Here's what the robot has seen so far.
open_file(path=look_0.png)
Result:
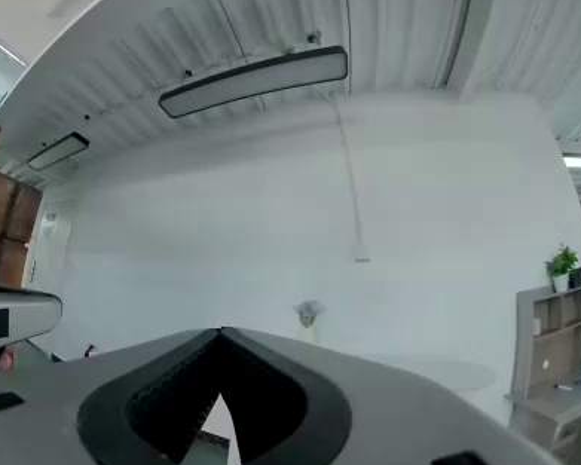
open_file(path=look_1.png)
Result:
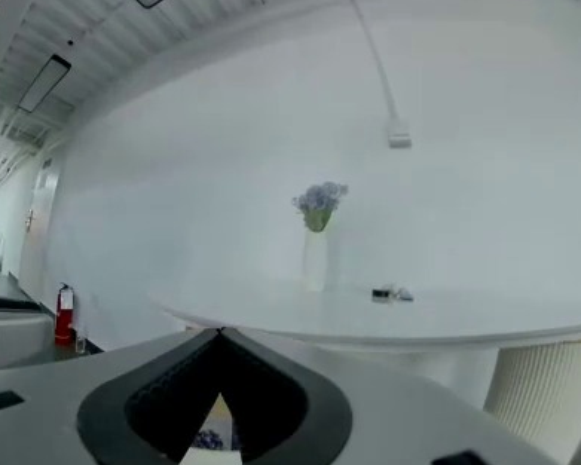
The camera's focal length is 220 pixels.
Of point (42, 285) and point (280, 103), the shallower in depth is point (280, 103).
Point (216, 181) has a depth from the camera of 1.0 metres.
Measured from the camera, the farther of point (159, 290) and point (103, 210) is point (103, 210).
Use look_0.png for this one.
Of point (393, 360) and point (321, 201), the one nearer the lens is point (393, 360).
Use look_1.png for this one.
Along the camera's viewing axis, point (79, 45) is 1.1 metres out.
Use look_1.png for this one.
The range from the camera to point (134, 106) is 1.3 metres.
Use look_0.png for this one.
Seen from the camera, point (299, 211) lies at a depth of 1.5 metres.
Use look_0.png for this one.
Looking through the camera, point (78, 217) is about 1.9 metres away.
